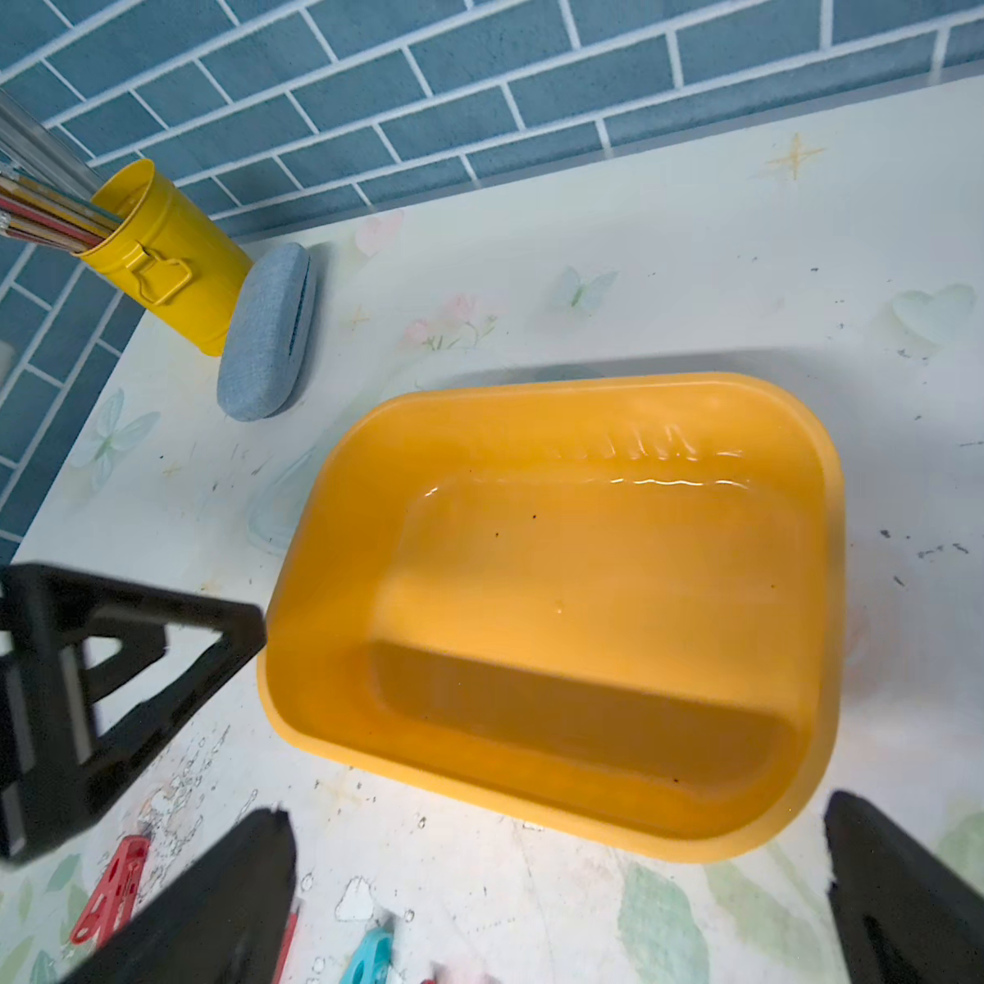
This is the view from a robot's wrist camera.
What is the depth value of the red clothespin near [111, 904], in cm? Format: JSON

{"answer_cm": 31.4}

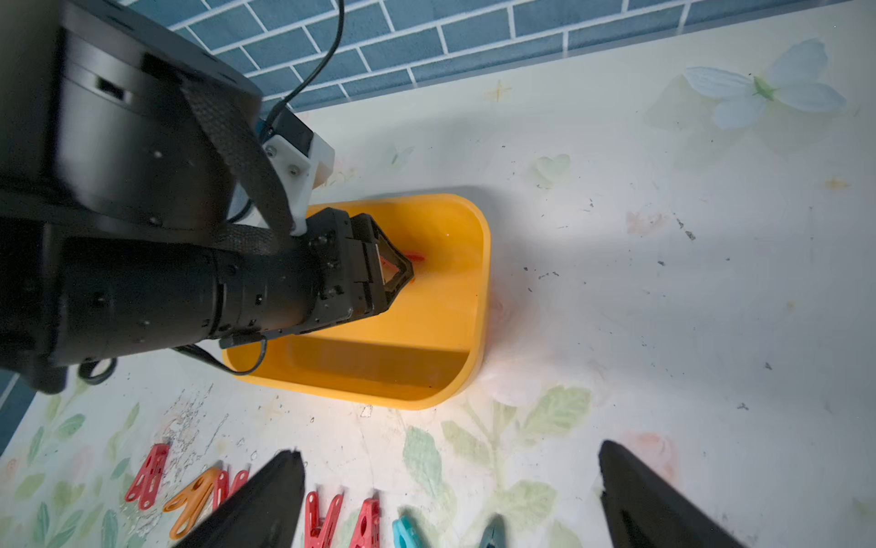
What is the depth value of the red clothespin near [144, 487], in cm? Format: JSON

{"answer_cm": 32.7}

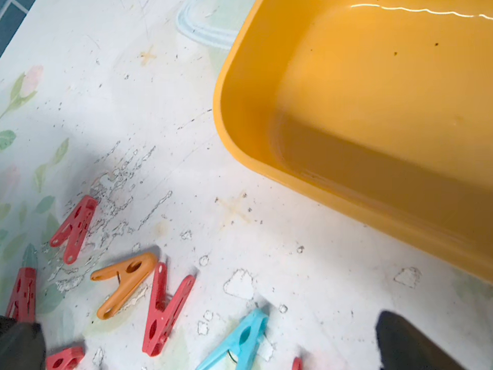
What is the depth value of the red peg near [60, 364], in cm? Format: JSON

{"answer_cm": 27.2}

